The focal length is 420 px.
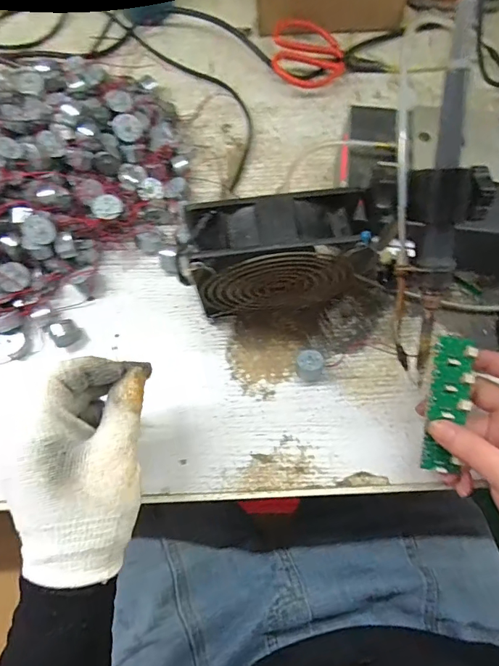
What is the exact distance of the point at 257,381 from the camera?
36.2 cm

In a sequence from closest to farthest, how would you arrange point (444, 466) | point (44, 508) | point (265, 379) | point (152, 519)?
point (44, 508) < point (444, 466) < point (265, 379) < point (152, 519)

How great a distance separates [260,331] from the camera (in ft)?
1.228

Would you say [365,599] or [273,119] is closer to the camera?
[365,599]

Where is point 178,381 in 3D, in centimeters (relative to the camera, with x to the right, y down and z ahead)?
(-6.1, 4.1, 36.2)

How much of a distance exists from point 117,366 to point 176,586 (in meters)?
0.244

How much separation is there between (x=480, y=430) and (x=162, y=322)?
0.274 meters

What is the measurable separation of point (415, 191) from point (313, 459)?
21.3 centimetres

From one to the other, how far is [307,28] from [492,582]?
0.595 meters

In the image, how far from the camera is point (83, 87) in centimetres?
40.6

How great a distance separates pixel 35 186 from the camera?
359 mm

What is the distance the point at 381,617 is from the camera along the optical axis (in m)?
0.404

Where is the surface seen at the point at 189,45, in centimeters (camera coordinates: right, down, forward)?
(-6.8, -32.5, 47.7)

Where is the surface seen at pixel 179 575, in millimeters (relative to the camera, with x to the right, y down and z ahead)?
(-65, 227, 394)

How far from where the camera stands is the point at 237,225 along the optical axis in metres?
0.277

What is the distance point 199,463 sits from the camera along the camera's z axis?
1.117ft

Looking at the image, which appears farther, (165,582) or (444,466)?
(165,582)

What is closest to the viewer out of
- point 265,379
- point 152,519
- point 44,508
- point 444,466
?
point 44,508

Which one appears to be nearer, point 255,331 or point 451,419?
point 451,419

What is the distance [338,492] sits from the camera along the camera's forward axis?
1.096 feet

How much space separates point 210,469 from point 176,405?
0.059 meters

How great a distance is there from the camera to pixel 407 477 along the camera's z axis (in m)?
0.337

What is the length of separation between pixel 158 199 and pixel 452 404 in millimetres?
305
